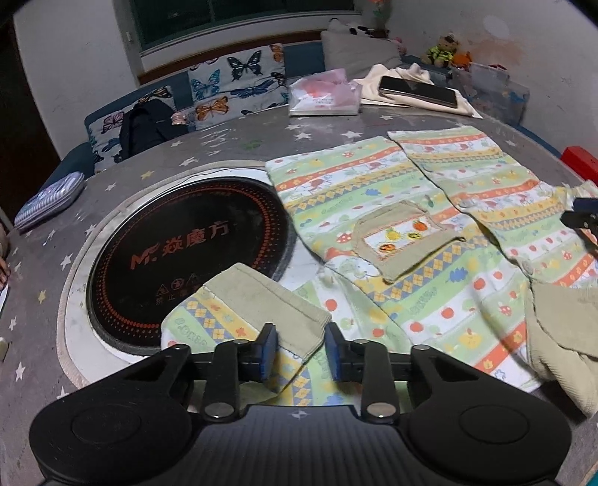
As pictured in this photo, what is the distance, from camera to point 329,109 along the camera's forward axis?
414 mm

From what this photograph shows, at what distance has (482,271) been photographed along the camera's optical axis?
17.2 cm

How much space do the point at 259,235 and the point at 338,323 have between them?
119 millimetres

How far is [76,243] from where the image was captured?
0.293m

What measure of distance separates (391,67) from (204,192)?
1.862m

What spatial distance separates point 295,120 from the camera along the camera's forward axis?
0.426 m

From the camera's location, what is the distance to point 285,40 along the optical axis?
157.8 centimetres

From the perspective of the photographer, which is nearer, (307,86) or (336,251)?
(336,251)

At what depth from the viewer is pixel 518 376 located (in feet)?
0.395

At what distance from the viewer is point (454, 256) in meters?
0.181

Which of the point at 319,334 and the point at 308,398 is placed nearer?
the point at 308,398

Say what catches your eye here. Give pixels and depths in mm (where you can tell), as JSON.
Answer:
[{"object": "grey star-print table", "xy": [56, 262]}, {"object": "round black cooktop", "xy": [187, 254], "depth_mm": 246}]

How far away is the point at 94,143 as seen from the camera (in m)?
1.242

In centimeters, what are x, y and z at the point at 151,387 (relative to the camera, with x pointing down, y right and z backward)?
(3.5, -4.2, -6.5)

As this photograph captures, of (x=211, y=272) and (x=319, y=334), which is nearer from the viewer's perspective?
(x=319, y=334)

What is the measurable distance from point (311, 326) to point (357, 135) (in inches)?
12.08

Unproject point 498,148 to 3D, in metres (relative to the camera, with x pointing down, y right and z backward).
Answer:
(-0.166, 0.287, -0.304)

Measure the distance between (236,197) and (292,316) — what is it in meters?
0.177
